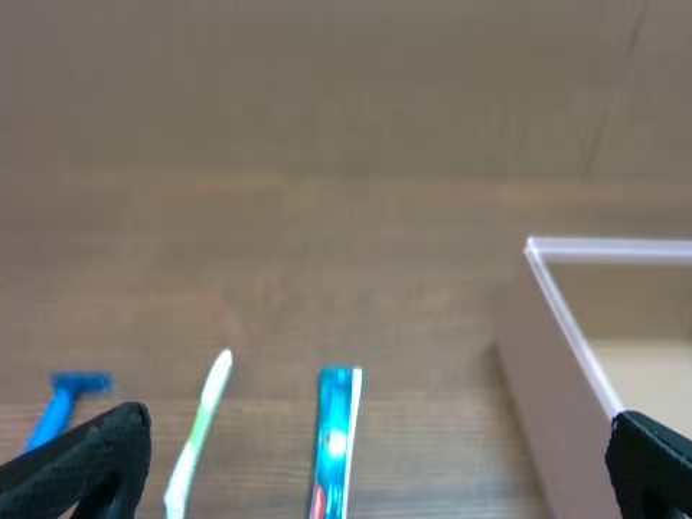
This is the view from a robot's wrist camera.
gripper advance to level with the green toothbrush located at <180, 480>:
0.119 meters
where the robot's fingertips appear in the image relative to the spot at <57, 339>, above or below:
below
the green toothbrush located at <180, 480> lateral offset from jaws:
0.119 meters left
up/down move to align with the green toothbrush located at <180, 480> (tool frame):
0.167 meters down
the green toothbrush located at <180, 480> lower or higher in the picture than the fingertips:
lower
